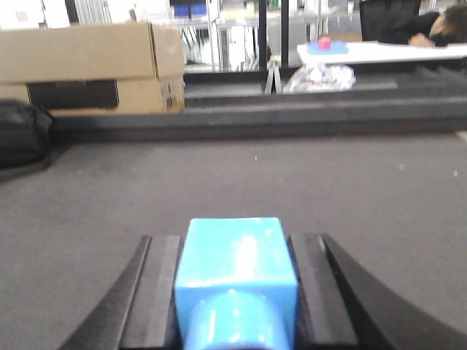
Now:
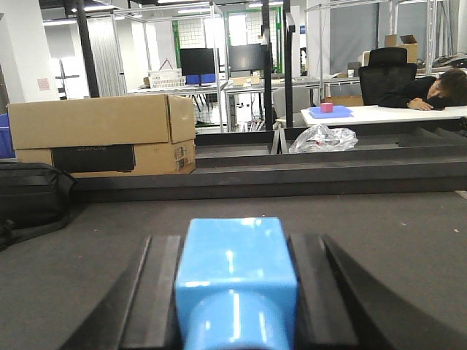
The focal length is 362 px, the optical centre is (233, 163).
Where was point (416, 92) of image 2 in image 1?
[418, 29]
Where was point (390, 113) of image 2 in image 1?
[390, 51]
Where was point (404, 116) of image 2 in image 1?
[405, 54]
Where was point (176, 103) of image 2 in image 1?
[162, 33]
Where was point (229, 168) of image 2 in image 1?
[220, 107]
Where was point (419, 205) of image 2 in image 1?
[418, 147]
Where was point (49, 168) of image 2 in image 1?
[26, 104]
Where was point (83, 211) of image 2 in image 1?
[66, 152]
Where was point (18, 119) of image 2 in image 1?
out of view
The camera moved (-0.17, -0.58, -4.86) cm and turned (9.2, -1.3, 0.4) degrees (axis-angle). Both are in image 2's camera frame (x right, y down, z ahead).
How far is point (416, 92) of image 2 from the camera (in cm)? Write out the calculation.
In image 1: (418, 29)
Lens distortion: small
Without the rotation = (418, 29) rotated by (-9.2, 1.3, -0.4) degrees = (419, 90)
Disparity in x = 419 - 416 = 3 px, too small to triangulate
Estimated depth ≈ 221.5 cm
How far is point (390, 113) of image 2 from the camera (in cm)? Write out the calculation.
In image 1: (390, 51)
Lens distortion: small
Without the rotation = (390, 51) rotated by (-9.2, 1.3, -0.4) degrees = (393, 110)
Disparity in x = 393 - 390 = 3 px, too small to triangulate
Estimated depth ≈ 205.1 cm
